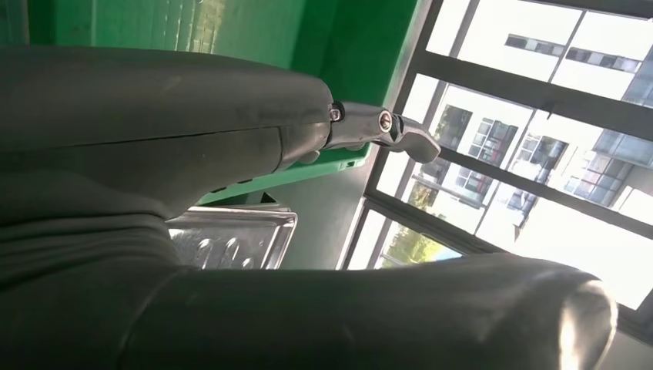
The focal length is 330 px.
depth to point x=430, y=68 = 2.141m
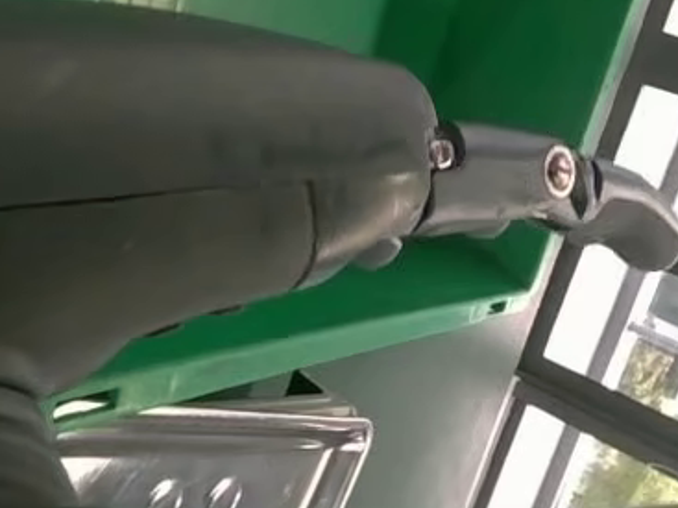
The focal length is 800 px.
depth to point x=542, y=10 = 0.469m
